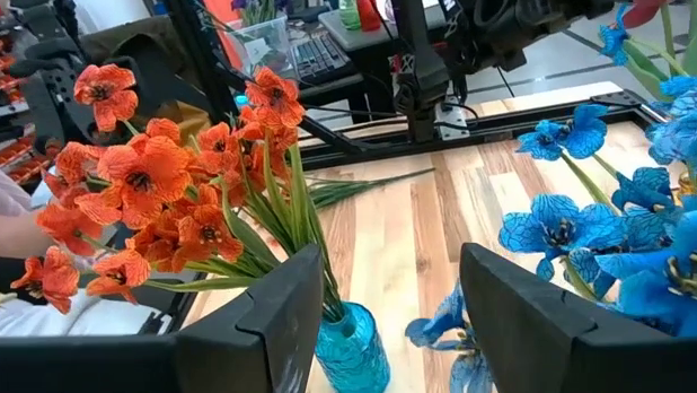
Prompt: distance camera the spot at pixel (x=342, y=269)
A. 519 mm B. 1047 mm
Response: A

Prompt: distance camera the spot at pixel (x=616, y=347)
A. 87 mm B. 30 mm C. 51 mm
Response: C

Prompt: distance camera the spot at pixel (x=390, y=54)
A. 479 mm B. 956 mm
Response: B

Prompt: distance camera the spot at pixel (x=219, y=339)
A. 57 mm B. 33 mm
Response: A

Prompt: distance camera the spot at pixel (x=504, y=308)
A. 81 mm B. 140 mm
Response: A

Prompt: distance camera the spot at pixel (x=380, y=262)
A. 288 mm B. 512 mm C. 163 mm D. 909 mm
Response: B

